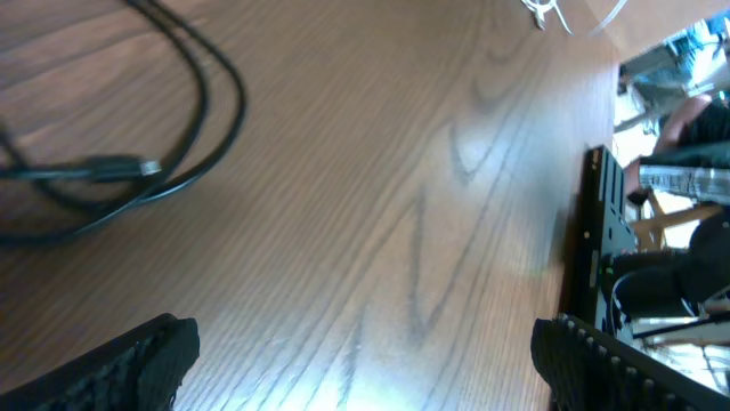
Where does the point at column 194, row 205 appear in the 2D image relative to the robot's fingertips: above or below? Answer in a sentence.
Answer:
The point at column 194, row 205 appears above the robot's fingertips in the 2D image.
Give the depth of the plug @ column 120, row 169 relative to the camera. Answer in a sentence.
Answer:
I'd say 16.5 cm.
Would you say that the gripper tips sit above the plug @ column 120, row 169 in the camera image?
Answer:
No.
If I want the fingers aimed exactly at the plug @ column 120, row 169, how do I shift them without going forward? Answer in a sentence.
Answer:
Shift it 11.0 cm to the left and 1.4 cm up.
